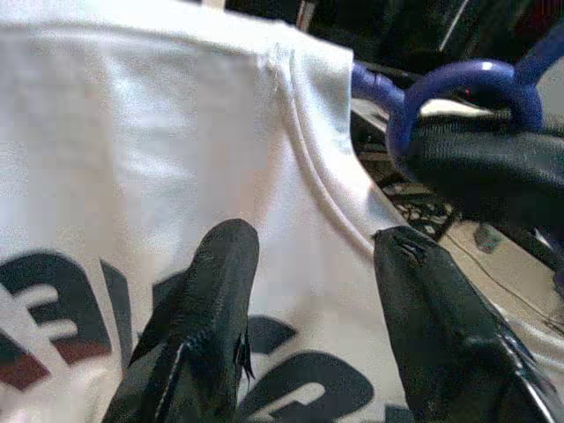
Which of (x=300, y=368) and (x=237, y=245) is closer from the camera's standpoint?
(x=237, y=245)

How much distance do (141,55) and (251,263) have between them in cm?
7.9

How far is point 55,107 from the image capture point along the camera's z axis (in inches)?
4.91

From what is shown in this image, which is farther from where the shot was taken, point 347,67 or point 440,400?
point 347,67

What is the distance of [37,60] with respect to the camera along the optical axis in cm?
11.7

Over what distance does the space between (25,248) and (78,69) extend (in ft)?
0.310

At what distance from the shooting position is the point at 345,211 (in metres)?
0.135

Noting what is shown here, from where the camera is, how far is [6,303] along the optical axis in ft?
0.585

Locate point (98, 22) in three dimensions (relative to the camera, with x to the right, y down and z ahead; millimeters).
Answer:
(-58, -60, 111)

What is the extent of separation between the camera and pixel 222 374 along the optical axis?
65 mm

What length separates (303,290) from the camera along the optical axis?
162mm

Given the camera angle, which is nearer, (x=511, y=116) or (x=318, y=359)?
(x=511, y=116)

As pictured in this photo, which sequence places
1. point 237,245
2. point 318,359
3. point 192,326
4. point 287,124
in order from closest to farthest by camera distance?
point 192,326 < point 237,245 < point 287,124 < point 318,359

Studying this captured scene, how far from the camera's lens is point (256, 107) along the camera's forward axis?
12.3 cm

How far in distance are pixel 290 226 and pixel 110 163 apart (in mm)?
73

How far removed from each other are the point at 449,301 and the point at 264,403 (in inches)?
7.27

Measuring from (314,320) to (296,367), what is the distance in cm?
4.0

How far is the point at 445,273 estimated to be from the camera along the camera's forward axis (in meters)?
0.071

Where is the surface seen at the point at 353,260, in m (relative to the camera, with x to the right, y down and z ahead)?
(0.028, 0.019, 0.142)

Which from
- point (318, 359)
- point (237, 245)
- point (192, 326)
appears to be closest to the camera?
point (192, 326)

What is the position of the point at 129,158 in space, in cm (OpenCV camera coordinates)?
(-5.8, -2.1, 13.3)

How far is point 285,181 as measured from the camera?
0.138m
